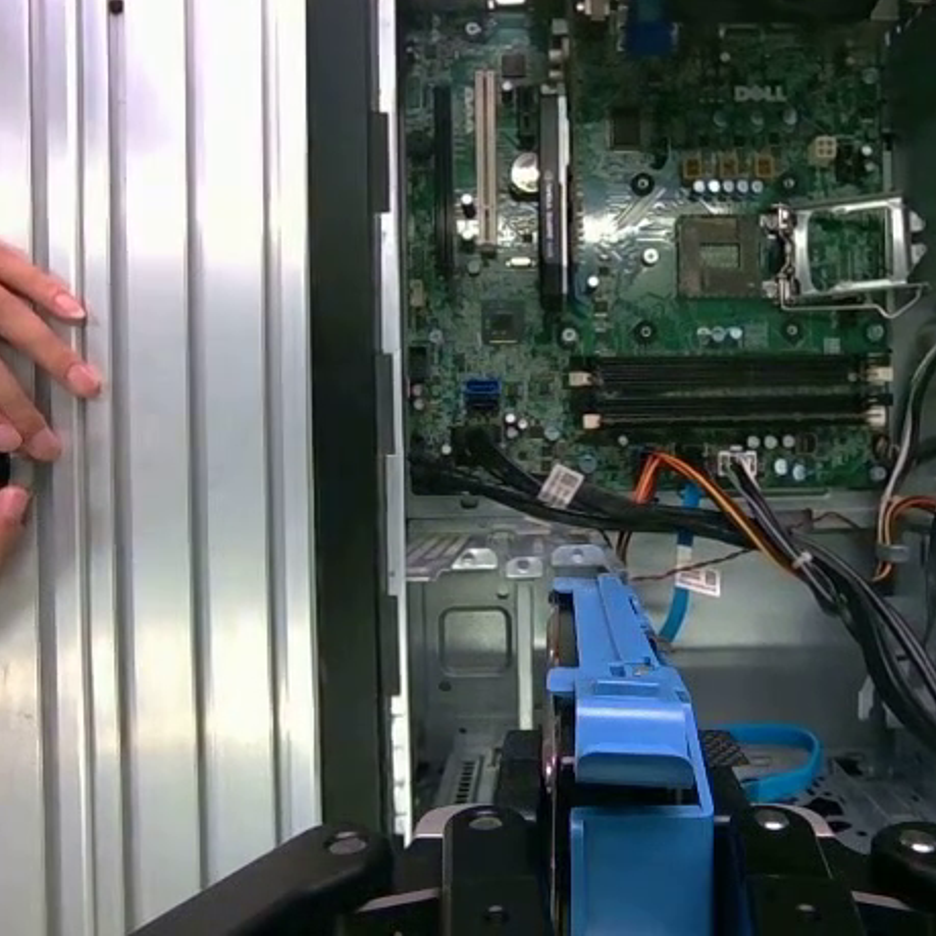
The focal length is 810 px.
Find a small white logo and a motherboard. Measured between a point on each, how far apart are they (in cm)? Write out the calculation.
Small white logo: at (745, 94), depth ≈ 41.0 cm
Motherboard: at (600, 319), depth ≈ 40.9 cm
Difference across the image ≈ 13.7 cm
Depth difference = 41.0 − 40.9 = 0.1 cm
Distance = √(difference across the image² + depth difference²) = √(13.7² + 0.1²) = 13.7 cm
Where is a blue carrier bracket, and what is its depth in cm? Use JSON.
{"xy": [641, 835], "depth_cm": 11.9}
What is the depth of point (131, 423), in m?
0.419
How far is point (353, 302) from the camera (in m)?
0.249
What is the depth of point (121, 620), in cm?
41.9
